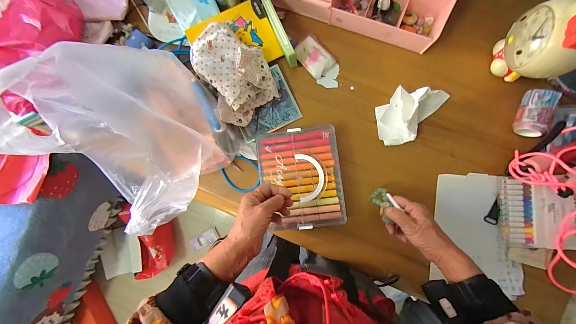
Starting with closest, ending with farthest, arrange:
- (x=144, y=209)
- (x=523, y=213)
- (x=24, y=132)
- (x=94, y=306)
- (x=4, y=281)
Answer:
1. (x=24, y=132)
2. (x=144, y=209)
3. (x=523, y=213)
4. (x=4, y=281)
5. (x=94, y=306)

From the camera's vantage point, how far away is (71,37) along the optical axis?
505 millimetres

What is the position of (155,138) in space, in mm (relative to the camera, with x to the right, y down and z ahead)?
(-246, -44, 451)

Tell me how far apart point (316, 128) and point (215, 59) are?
0.243m

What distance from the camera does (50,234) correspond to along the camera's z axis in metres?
0.955

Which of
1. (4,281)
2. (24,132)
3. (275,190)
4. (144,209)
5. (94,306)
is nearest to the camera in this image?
(24,132)

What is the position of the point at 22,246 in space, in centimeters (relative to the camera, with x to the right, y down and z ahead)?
(-97.5, 31.0, 89.1)

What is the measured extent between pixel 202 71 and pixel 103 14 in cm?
30.9

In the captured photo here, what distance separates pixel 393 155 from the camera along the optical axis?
52.6 cm

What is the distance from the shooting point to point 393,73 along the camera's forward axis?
20.86 inches

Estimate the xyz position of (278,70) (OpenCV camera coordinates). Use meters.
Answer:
(-0.022, -0.204, 0.542)

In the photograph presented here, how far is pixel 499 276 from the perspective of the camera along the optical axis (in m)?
0.503

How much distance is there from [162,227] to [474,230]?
4.151ft

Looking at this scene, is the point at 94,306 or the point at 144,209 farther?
the point at 94,306

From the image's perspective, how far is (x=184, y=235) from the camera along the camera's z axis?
1373 millimetres

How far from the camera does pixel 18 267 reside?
35.07 inches

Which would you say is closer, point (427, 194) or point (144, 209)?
point (144, 209)

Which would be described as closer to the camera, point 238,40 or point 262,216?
point 262,216

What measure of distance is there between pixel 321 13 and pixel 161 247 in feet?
4.080

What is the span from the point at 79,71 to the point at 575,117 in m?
0.837

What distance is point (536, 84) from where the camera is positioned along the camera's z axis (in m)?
0.518

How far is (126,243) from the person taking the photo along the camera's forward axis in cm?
135.4

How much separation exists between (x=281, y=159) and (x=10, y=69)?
1.221ft
